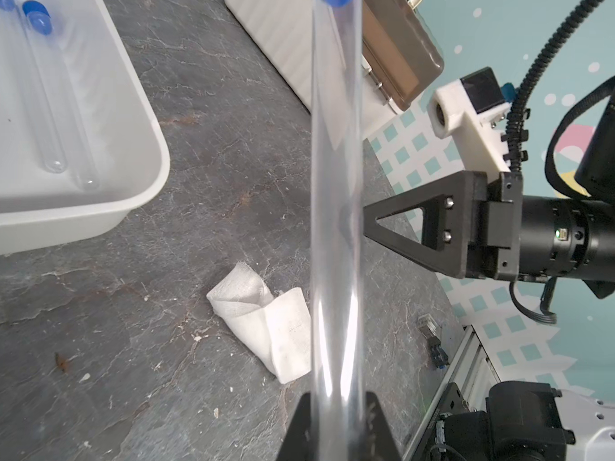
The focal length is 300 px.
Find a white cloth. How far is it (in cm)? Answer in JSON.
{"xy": [269, 323], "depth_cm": 26.9}
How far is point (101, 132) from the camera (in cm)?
24.9
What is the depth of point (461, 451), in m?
0.367
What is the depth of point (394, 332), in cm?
44.6
